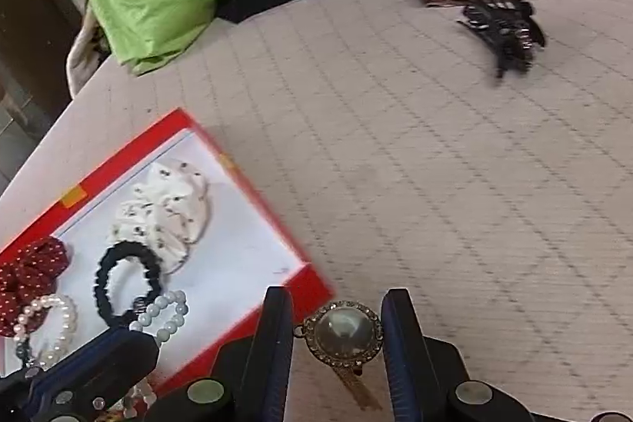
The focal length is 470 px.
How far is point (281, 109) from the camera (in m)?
0.41
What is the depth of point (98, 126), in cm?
54.3
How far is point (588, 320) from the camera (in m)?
0.19
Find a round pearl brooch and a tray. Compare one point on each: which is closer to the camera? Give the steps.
Round pearl brooch: pixel (341, 332), depth ≈ 12.1 cm
Tray: pixel (312, 283), depth ≈ 23.4 cm
Comparison: 12.1 < 23.4
Answer: round pearl brooch
